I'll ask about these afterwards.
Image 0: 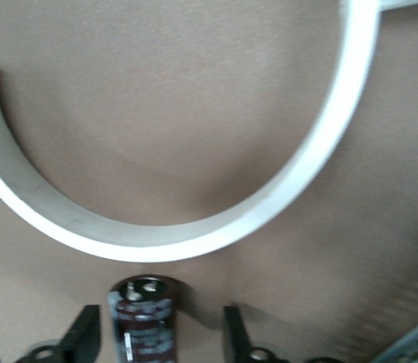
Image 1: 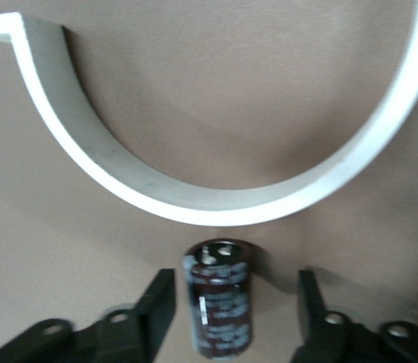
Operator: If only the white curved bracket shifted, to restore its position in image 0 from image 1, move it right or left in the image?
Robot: left
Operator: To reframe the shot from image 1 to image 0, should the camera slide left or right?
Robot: right
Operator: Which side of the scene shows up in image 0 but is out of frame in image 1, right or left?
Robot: right
